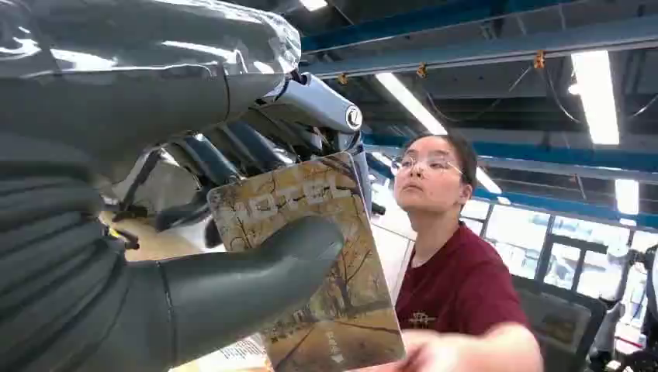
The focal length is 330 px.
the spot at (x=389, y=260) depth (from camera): 23 inches
